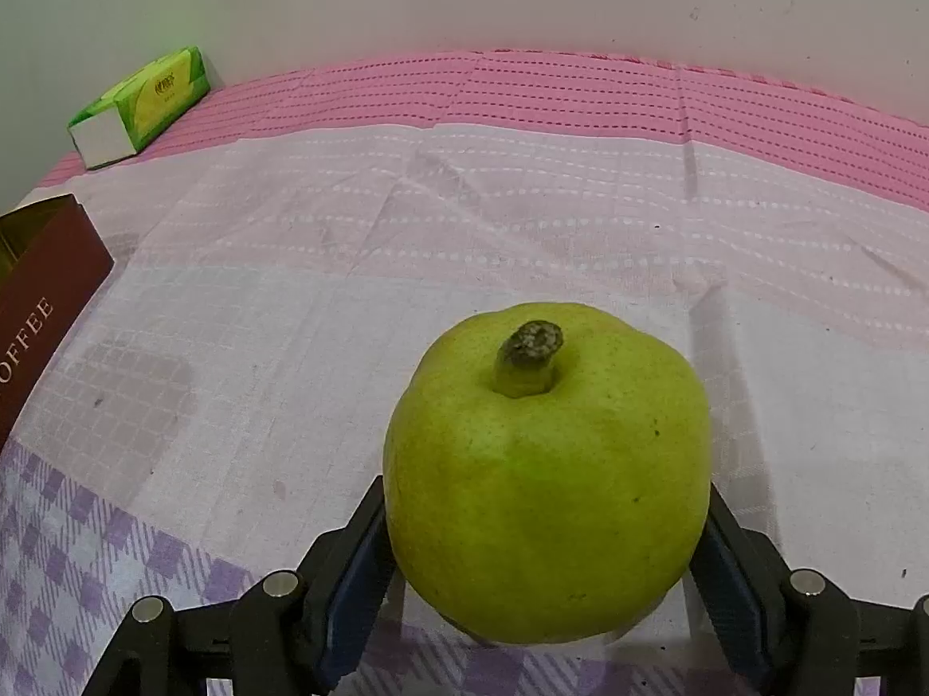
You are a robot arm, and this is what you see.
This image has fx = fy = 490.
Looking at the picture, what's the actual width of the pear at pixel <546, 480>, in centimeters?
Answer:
5.9
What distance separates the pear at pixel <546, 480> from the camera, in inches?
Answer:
2.7
